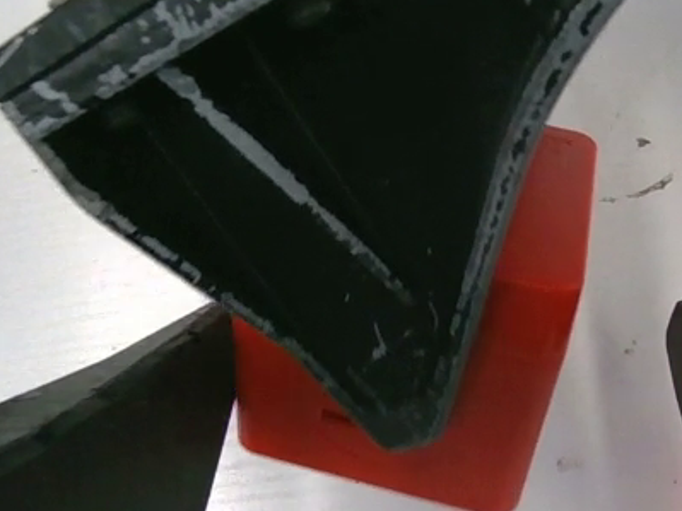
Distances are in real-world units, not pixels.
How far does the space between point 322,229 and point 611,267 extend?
17.7cm

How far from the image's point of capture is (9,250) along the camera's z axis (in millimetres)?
270

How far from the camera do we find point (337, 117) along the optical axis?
0.082 m

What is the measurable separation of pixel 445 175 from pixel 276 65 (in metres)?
0.022

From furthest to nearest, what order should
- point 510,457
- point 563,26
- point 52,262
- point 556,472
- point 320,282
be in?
point 52,262, point 556,472, point 510,457, point 320,282, point 563,26

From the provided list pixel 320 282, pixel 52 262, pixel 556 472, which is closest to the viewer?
pixel 320 282

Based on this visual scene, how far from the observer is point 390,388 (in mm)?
107

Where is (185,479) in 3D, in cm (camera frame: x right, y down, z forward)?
(-2.5, 3.7, 12.8)

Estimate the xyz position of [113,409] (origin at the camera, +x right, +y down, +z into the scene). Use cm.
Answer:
(-2.9, 2.0, 10.3)

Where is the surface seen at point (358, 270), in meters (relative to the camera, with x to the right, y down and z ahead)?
(0.002, 0.002, 0.094)

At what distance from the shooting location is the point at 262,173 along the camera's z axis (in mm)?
87

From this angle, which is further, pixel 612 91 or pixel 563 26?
pixel 612 91

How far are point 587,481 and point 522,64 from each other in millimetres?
195

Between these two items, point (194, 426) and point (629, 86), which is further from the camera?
point (629, 86)

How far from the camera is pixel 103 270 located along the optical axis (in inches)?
10.41

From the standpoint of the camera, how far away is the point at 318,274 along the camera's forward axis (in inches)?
3.74

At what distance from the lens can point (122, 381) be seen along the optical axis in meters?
0.107

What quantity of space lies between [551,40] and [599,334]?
0.186 metres

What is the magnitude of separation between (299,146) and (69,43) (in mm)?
25

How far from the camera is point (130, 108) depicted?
0.085 meters

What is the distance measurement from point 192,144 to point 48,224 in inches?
7.87

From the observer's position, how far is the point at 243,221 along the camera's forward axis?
92 mm
